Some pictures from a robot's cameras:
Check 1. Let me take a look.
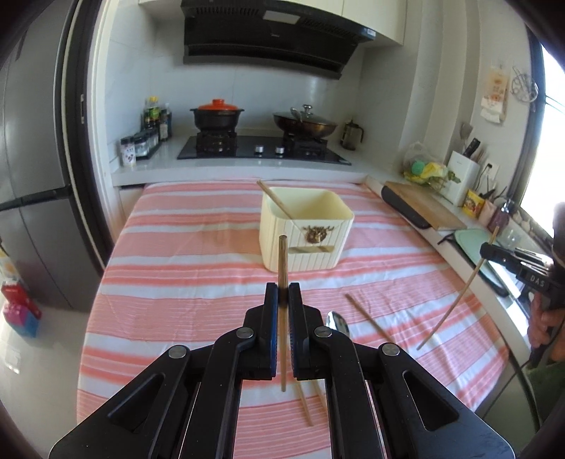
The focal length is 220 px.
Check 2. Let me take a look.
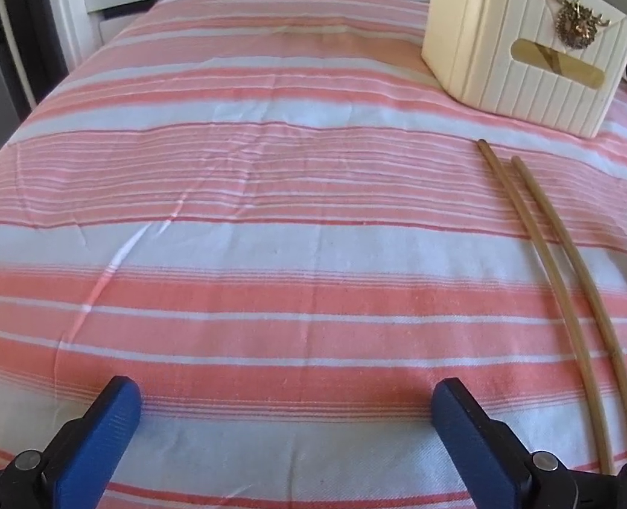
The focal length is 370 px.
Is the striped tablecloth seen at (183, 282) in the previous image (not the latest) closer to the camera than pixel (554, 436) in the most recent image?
nope

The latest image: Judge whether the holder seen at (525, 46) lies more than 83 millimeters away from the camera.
yep

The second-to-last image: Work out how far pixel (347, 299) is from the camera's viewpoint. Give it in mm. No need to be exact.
388

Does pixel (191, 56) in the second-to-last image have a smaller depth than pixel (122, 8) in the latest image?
nope

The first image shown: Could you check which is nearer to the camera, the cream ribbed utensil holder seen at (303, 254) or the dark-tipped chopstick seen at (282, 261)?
dark-tipped chopstick

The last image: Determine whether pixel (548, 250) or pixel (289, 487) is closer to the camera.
pixel (289, 487)

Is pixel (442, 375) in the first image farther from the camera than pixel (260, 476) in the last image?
yep

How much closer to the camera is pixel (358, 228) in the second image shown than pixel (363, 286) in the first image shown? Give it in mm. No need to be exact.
266

